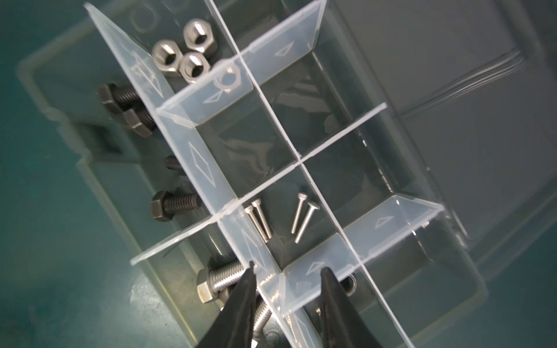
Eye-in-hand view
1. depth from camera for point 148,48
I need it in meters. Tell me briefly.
Roughly 0.169 m.
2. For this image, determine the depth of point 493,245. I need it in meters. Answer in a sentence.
The depth is 0.190 m.
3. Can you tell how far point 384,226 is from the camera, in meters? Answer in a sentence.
The depth is 0.149 m.
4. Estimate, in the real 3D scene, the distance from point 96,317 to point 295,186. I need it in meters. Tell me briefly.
approx 0.221 m
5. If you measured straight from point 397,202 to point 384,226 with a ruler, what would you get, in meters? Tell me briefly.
Somewhere around 0.030 m.
